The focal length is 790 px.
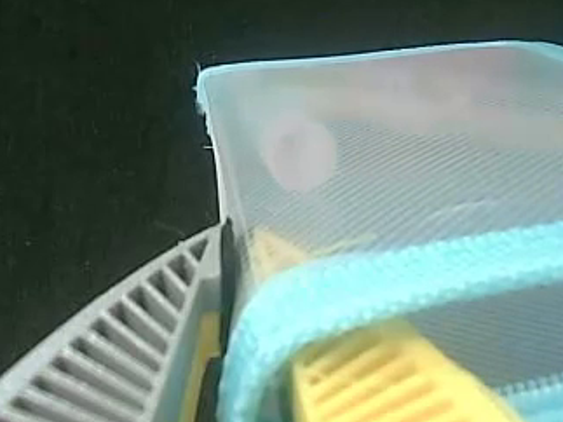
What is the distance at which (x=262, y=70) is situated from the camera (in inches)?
12.33

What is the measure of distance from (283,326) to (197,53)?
24.1 cm

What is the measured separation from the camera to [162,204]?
0.318 metres

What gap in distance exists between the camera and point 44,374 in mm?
99

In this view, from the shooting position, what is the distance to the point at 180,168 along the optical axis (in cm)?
32.1

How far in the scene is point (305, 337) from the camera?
105mm

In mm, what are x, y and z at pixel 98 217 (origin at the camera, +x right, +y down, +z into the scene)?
(-71, 2, 315)

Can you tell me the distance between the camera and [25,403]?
95 millimetres

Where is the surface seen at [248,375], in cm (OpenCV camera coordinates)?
(-0.4, 2.1, 10.6)

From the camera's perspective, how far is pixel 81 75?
324 mm

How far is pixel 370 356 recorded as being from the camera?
0.341 ft

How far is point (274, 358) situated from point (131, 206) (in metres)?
0.221

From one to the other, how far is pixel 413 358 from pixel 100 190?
233 mm

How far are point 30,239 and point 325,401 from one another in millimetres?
239

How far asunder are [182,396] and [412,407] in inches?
1.24

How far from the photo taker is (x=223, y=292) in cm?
12.8

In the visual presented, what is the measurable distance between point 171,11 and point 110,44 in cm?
2.9

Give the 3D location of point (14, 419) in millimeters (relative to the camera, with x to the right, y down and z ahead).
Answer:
(-29, 23, 91)
